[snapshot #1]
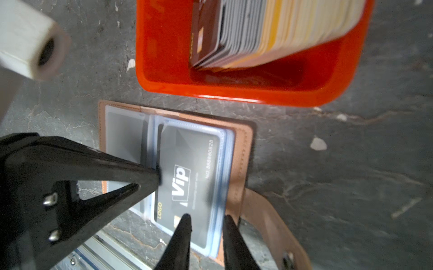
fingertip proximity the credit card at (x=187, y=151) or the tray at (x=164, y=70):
the credit card
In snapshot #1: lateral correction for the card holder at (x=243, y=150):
right
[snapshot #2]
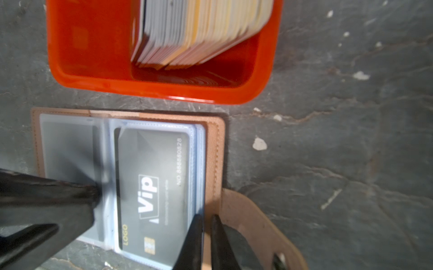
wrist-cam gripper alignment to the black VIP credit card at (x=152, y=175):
3.4 centimetres to the left; 2.2 centimetres up
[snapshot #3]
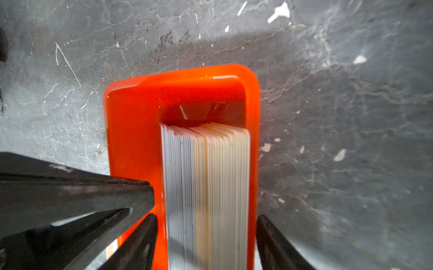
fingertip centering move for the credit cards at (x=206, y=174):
0.0 centimetres to the right; 4.2 centimetres up
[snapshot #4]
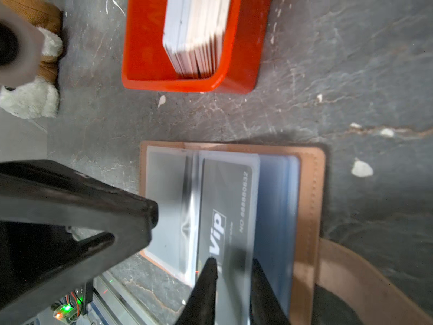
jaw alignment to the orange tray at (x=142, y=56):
6.3 centimetres to the left; 9.3 centimetres up
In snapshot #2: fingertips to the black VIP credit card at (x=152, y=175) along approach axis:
1.5 centimetres
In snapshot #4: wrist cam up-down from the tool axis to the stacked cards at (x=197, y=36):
9.8 centimetres up
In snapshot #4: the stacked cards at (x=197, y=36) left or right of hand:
left
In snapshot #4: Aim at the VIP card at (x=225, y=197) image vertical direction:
up
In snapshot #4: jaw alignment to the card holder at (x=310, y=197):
4.0 centimetres to the right; 3.3 centimetres up
